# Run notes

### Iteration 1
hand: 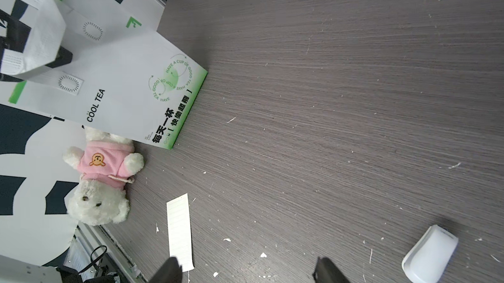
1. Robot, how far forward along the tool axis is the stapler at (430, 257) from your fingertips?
Something like 80 millimeters.

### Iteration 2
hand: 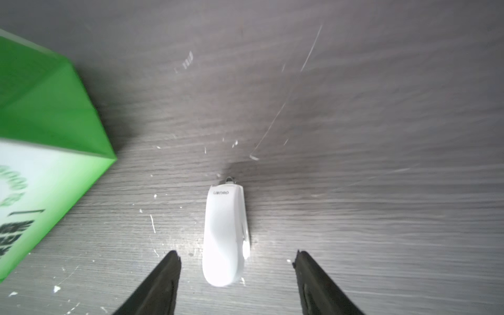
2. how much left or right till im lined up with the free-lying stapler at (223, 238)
13 millimeters to the left.
